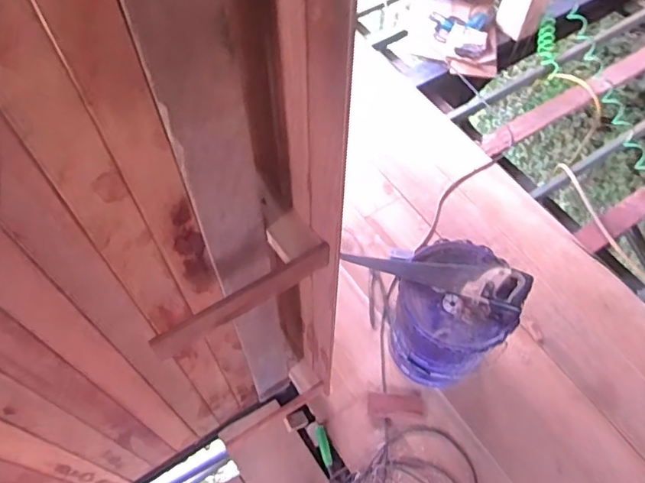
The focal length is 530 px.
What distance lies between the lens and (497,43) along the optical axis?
2351 mm

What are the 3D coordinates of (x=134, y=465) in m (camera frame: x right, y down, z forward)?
(-0.445, 0.532, 1.267)

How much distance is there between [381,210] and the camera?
6.176ft

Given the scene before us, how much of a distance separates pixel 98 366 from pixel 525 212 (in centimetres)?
151.5

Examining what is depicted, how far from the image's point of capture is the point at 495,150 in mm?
2065

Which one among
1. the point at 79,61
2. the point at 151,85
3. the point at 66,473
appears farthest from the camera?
the point at 66,473

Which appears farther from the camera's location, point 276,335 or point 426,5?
point 426,5

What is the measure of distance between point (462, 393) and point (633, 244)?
2.842 ft

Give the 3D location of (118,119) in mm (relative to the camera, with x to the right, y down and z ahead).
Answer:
(-211, -126, 551)

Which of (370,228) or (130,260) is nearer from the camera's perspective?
(130,260)

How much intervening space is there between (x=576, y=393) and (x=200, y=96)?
4.347 feet

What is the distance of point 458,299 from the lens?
1312 mm

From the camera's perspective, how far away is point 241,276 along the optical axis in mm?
900

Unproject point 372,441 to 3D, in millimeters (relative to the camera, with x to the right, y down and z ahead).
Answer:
(138, 550, 1470)

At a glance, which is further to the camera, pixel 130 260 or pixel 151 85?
pixel 130 260

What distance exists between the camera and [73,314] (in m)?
0.74

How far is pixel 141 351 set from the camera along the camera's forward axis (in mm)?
923

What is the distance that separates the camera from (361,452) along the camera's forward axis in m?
1.45

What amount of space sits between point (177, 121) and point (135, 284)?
0.951 feet

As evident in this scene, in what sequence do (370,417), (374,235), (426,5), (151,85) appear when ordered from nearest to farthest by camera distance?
1. (151,85)
2. (370,417)
3. (374,235)
4. (426,5)

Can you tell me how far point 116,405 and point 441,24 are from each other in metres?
2.08

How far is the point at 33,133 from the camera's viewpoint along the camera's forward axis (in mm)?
503

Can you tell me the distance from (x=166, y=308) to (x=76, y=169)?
0.36 meters
